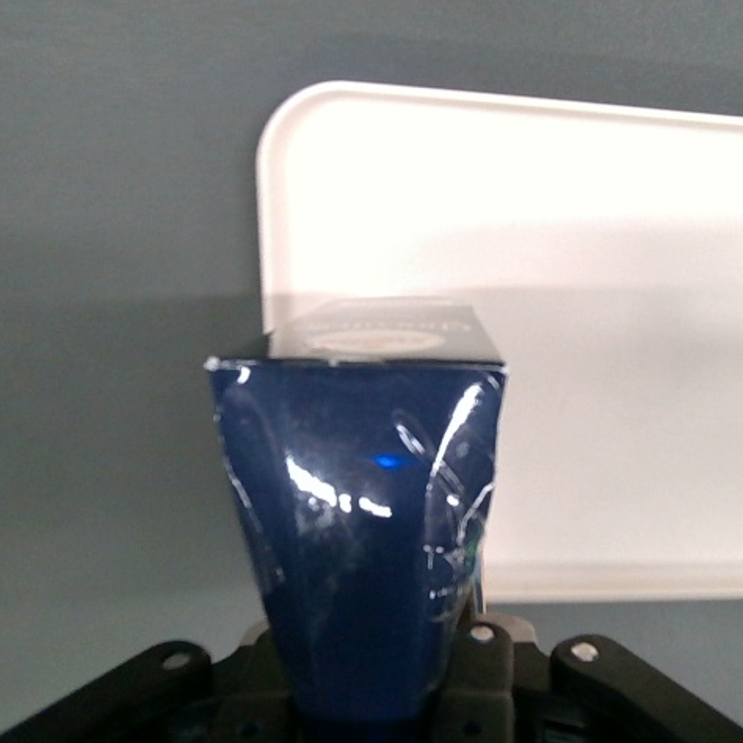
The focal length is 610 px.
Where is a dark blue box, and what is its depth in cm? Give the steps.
Location: (358, 535)
Opposite edges: (247, 540), (494, 484)
Size in pixels = √((494 − 247)² + (540 − 484)²) = 253 px
Real size ≈ 3.6 cm
Distance = focal length × real size / size in pixels = 610 × 3.6 / 253 = 8.7 cm
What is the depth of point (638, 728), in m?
0.09
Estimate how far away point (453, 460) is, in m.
0.08
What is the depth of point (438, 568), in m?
0.09
